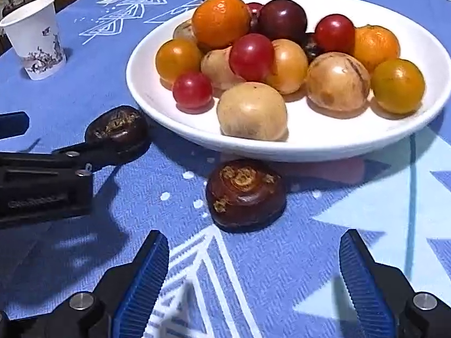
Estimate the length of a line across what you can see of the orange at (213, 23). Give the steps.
Physical size ≈ 4.4 cm
Edge pixels: (194, 34), (247, 7)
Size in pixels = √((247 − 194)² + (34 − 7)²) = 59 px
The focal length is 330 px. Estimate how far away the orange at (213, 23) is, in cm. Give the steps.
Depth = focal length × physical size / size in pixels = 330 × 4.4 / 59 = 24.6 cm
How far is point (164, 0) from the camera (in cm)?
46.7
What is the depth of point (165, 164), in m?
0.212
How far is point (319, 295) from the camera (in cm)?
14.3
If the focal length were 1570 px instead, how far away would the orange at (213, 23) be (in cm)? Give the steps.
Depth = focal length × physical size / size in pixels = 1570 × 4.4 / 59 = 117.1 cm
